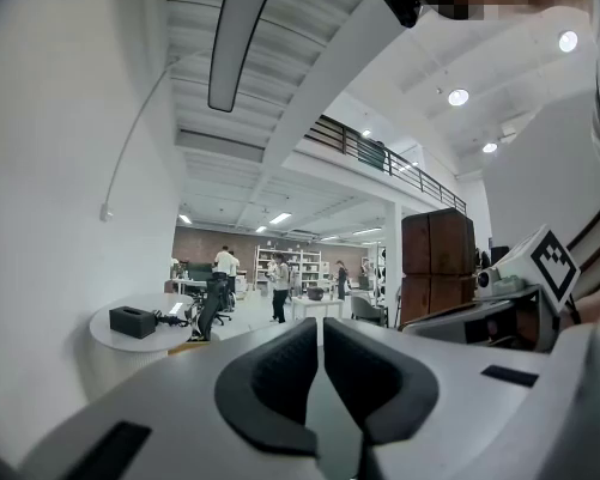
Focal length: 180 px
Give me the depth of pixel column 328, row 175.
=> 248.0 centimetres.
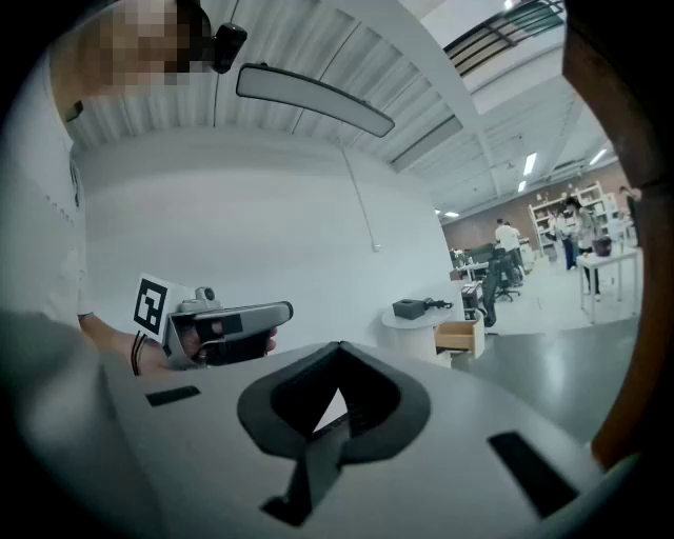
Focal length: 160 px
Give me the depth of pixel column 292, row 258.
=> 101.2 centimetres.
